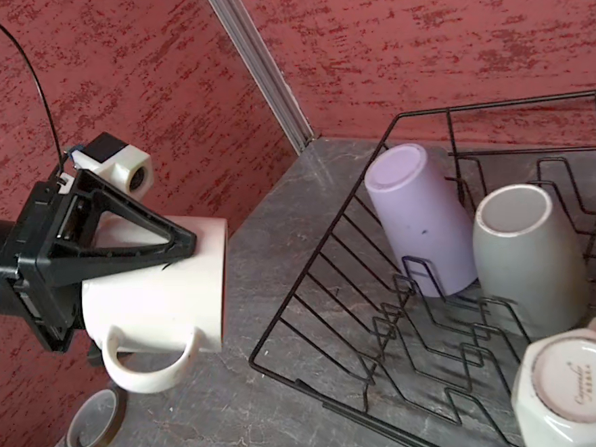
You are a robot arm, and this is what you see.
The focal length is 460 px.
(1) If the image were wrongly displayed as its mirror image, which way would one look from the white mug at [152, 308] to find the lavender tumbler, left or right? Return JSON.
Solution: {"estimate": "left"}
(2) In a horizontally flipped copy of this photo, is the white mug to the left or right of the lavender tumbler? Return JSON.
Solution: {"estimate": "right"}
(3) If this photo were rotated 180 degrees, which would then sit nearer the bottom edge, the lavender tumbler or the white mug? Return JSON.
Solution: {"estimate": "the lavender tumbler"}
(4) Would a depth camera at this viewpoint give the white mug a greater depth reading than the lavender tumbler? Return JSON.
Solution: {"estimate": "no"}
